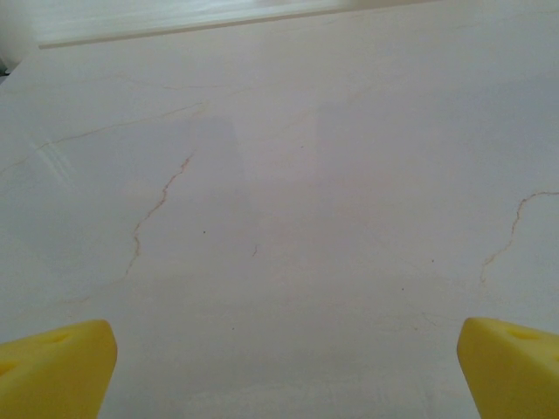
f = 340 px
Query: depth of the spot at (x=536, y=56)
Give it in cm. Number only.
Result: 29.0
Query: If I'm looking through this camera, how far away is the spot at (x=403, y=132) (cm)? Number only.
Result: 24.0
Query: Less than 46 centimetres between the lens and the spot at (x=451, y=144)?
Result: Yes
Query: Camera-to-spot at (x=438, y=236) range (cm)? Number only.
Result: 18.2
